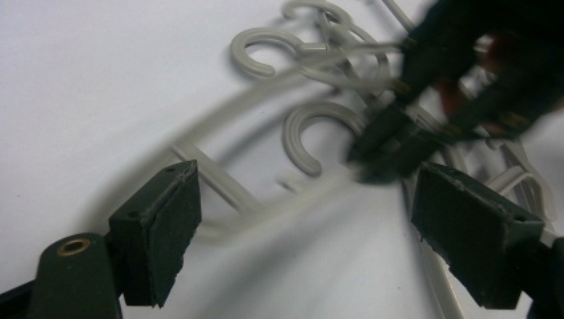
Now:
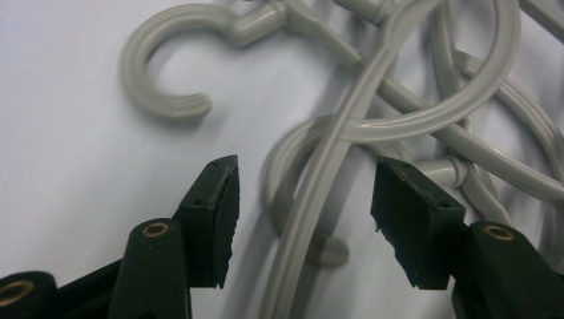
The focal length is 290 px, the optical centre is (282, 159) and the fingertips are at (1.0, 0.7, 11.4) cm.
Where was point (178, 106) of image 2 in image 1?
[258, 66]
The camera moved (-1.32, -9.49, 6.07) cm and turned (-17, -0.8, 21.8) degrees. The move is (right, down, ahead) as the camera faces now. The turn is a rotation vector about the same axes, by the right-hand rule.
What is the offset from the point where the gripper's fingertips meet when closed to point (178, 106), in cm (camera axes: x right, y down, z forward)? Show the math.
Match in image 1: (258, 66)
Lens distortion: small
Without the rotation = (258, 66) rotated by (17, 0.8, -21.8) degrees = (203, -21)
Shift in y = -21 − 106 = -127 px
Pixels from centre = -21 − 159 = -180 px
Depth = (focal length × move down − pixels from centre × move ahead) ÷ shift = (290 × (-9.49) − (-180) × 6.07) ÷ (-127) = (-2752.1 − (-1092.6)) ÷ (-127) = -1659.5 ÷ (-127) = 13.1 cm
Right of the camera = (x − centre x) × depth ÷ focal length = (178 − 282) × 13.1 ÷ 290 = -4.7 cm
Down from the camera = (y − centre y) × depth ÷ focal length = (106 − 159) × 13.1 ÷ 290 = -2.4 cm
From the fingertips = (right, down, depth) − fingertips = (-4.7, -2.4, 13.1) − (1.0, 0.7, 11.4) = (-5.7, -3.1, 1.7) cm
Between the fingers? no
